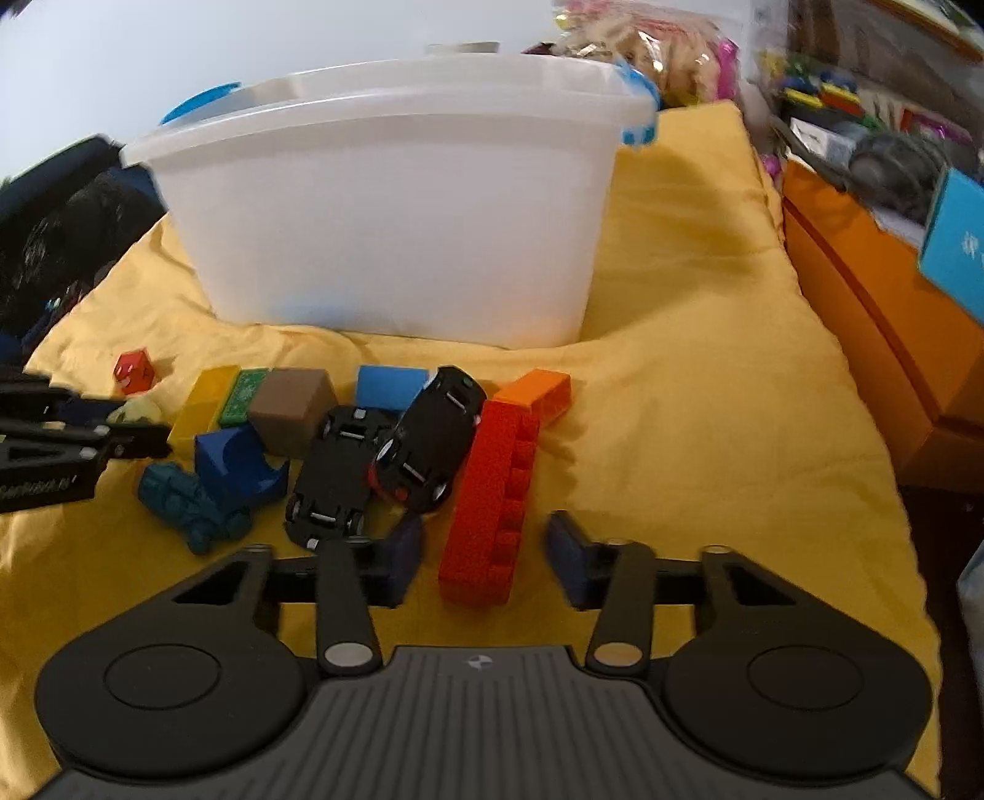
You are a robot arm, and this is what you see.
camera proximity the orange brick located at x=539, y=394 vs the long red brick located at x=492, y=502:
the long red brick
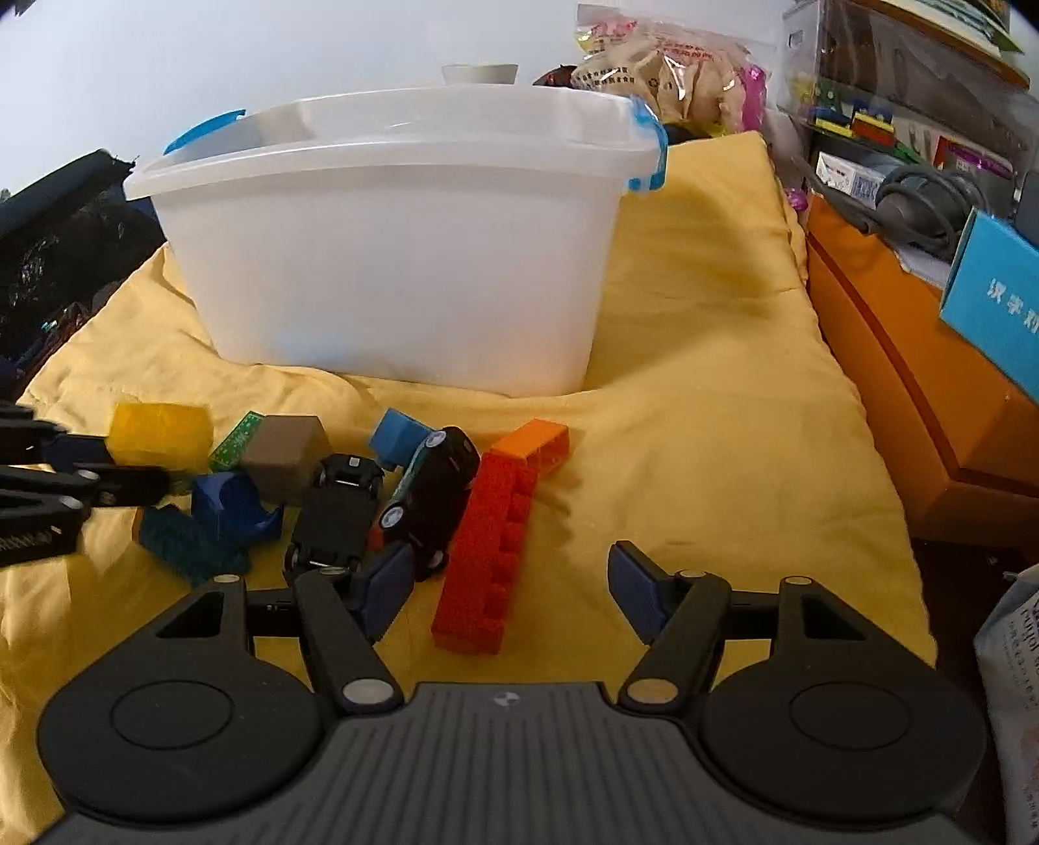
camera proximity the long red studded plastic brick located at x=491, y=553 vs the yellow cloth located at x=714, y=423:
the long red studded plastic brick
